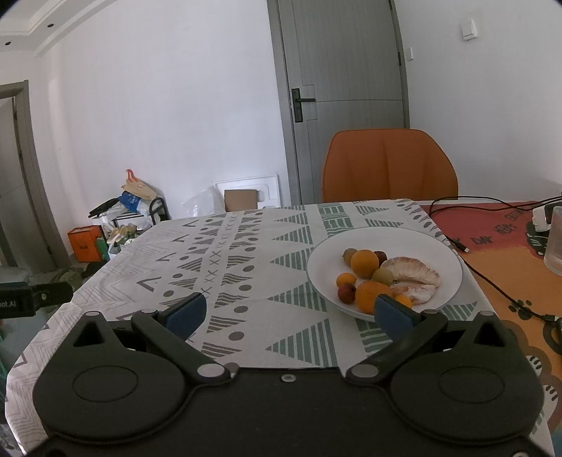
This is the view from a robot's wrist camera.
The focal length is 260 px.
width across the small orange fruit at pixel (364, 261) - 3.6 cm
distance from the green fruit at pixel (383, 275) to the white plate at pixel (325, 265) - 8.1 cm
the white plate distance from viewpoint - 35.6 cm
